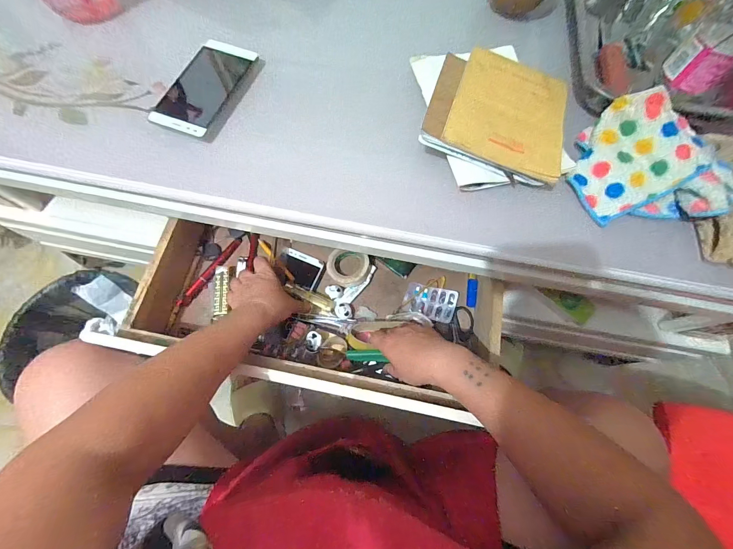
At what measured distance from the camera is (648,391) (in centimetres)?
73.8

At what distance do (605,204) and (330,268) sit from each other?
0.362 m

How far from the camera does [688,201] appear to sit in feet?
1.070

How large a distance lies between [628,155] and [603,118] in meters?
0.049

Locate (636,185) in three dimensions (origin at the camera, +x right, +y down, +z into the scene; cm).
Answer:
(28.1, -9.2, 32.9)

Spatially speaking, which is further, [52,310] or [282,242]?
[52,310]

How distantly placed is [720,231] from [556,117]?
20.3 centimetres

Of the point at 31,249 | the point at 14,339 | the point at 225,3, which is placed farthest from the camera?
the point at 31,249

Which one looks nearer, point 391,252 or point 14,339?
point 391,252

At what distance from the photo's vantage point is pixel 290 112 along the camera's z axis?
573 mm

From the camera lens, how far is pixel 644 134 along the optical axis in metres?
0.327

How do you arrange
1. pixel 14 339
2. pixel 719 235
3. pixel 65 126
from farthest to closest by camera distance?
pixel 14 339, pixel 65 126, pixel 719 235

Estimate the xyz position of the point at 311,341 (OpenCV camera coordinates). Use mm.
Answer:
(-80, 99, 464)

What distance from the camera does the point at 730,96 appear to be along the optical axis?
0.370 metres

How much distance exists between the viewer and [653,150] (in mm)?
322

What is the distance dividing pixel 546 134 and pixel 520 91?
2.68 inches

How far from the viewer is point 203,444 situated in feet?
1.407

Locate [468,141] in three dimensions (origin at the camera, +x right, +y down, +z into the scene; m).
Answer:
(0.107, -0.140, 0.332)

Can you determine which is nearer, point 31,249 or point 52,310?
point 52,310

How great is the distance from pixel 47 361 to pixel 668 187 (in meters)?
0.705

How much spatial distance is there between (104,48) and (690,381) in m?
1.197

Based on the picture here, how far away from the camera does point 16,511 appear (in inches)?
6.76

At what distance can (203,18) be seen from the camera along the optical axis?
48.1 cm
